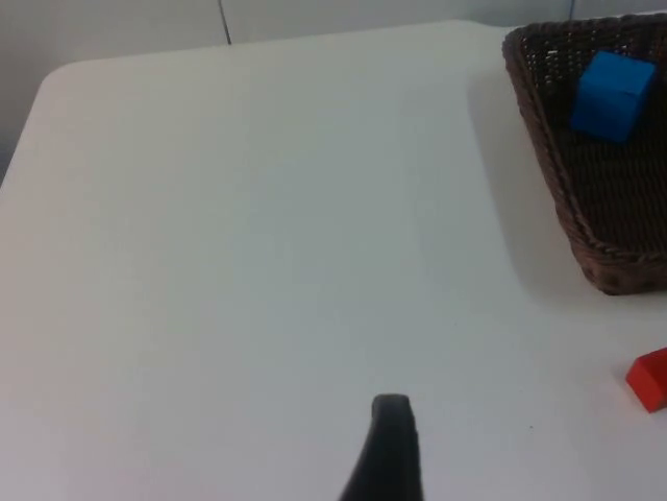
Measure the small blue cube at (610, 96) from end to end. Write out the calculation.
True size ≈ 6.9 cm
Opposite edges: (598, 136), (623, 56)
Apparent size = √((623 - 598)² + (136 - 56)²) = 84 px
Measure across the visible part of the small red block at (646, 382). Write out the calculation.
True size ≈ 3.6 cm
Opposite edges: (646, 355), (646, 409)
Apparent size = 409 - 355 = 54 px
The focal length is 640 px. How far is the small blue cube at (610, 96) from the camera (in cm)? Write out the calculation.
Depth = focal length × true size / apparent size = 640 × 6.9 / 84 = 52.6 cm
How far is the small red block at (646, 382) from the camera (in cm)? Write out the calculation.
Depth = focal length × true size / apparent size = 640 × 3.6 / 54 = 42.7 cm
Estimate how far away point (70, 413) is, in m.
0.450
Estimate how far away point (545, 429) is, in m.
0.416
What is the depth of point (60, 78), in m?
0.727
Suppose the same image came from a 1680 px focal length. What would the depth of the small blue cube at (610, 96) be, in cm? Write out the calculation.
Depth = focal length × true size / apparent size = 1680 × 6.9 / 84 = 138.0 cm
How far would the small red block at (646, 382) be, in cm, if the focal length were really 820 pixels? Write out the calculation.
Depth = focal length × true size / apparent size = 820 × 3.6 / 54 = 54.7 cm
